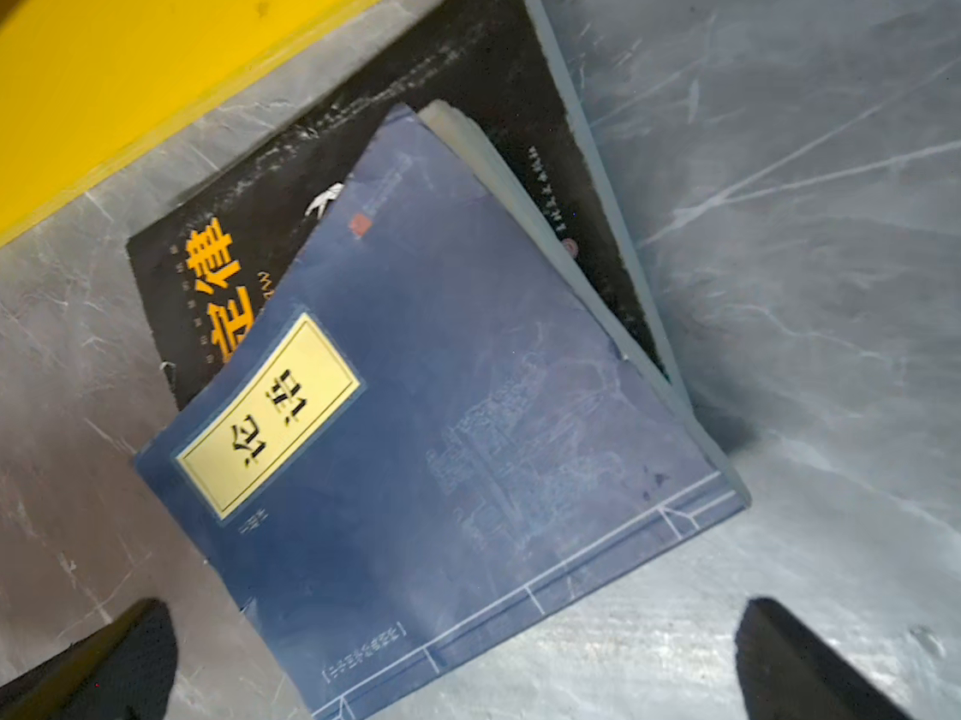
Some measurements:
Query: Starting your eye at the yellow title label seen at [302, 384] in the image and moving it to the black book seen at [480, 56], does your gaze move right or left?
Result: right
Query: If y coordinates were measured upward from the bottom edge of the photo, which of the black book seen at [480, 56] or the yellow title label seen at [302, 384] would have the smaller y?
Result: the yellow title label
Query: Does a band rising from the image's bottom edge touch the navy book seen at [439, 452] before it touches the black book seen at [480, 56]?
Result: yes
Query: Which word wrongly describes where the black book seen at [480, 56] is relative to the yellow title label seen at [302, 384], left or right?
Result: left
